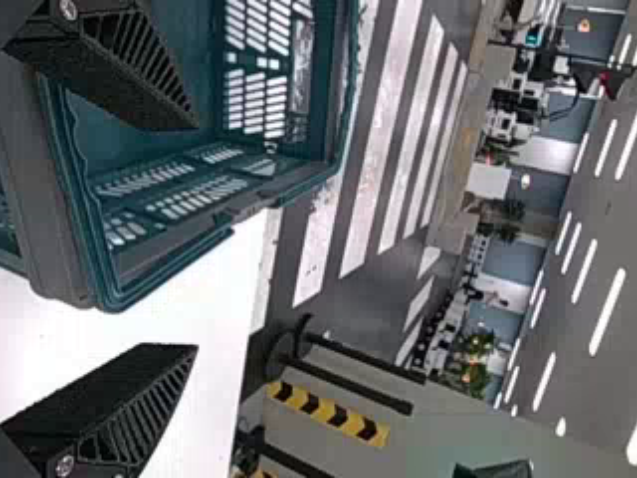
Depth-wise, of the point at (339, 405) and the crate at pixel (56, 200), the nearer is the crate at pixel (56, 200).
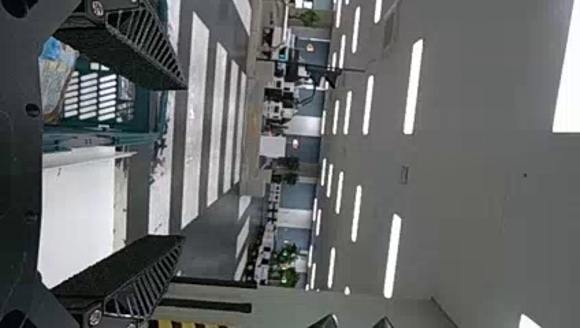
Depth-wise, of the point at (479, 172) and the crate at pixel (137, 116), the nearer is the crate at pixel (137, 116).
